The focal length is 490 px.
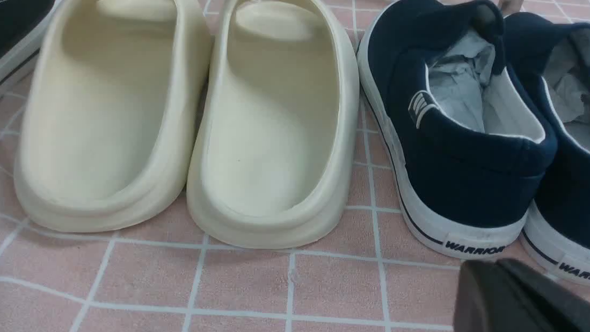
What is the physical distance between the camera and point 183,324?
0.24 m

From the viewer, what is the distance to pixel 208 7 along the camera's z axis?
0.49 meters

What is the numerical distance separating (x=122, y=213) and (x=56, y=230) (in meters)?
0.04

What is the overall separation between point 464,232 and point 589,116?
0.14 m

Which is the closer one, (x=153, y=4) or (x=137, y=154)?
(x=137, y=154)

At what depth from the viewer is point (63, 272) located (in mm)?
254

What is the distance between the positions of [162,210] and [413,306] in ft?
0.49

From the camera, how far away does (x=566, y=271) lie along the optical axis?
0.895 ft

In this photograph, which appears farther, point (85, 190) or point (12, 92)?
point (12, 92)

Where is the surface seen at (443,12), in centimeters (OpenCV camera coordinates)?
(9.6, -10.0, 32.1)

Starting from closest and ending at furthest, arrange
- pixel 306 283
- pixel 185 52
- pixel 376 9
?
pixel 306 283 < pixel 185 52 < pixel 376 9

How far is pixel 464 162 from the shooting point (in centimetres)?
25.3

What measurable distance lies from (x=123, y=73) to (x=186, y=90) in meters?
0.07

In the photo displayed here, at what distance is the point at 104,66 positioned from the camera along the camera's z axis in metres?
0.36

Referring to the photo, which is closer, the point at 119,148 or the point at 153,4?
the point at 119,148

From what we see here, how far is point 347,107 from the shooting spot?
12.76 inches

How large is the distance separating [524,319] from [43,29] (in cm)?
41.5

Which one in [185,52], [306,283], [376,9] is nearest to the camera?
[306,283]

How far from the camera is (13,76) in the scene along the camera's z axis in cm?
36.9

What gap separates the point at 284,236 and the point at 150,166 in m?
0.08

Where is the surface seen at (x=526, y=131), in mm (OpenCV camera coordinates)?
(128, -19, 272)

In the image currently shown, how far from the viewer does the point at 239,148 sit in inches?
12.20

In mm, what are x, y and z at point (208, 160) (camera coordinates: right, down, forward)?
(-50, -3, 281)
